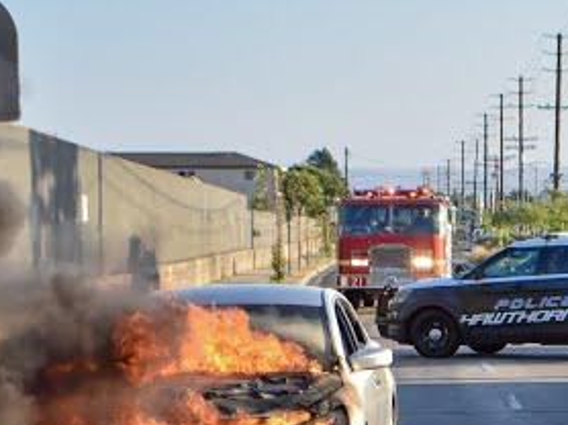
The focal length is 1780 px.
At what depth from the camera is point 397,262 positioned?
40.7 m

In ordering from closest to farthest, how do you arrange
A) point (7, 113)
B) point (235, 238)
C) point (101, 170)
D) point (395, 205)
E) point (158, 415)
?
1. point (158, 415)
2. point (7, 113)
3. point (101, 170)
4. point (395, 205)
5. point (235, 238)

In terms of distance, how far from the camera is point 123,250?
35602mm

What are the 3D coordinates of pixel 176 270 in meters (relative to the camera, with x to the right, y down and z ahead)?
(-2.67, 1.46, 44.60)

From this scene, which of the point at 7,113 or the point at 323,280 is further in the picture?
the point at 323,280

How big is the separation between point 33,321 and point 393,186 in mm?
33057

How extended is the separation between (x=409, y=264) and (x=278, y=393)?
99.6 feet

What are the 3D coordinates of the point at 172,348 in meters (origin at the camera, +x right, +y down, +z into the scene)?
(-0.68, 0.83, 10.88)

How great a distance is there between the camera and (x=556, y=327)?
25.7 meters

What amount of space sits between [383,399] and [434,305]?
14.6 meters

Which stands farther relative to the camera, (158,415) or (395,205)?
(395,205)

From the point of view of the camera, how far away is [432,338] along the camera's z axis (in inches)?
1056

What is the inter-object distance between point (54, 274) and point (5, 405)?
1.26 m

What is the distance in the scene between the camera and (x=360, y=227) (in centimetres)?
4106

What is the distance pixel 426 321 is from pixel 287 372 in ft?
52.7

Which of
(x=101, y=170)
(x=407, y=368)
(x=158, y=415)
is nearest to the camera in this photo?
(x=158, y=415)

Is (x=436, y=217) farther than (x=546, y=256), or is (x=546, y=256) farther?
(x=436, y=217)

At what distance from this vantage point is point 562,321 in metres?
25.7

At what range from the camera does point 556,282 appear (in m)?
25.7

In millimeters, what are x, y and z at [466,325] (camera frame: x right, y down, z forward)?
(2738, 1698, 26541)

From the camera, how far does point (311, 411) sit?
10356 mm

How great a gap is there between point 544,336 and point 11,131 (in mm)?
8298

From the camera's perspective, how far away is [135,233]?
37767mm
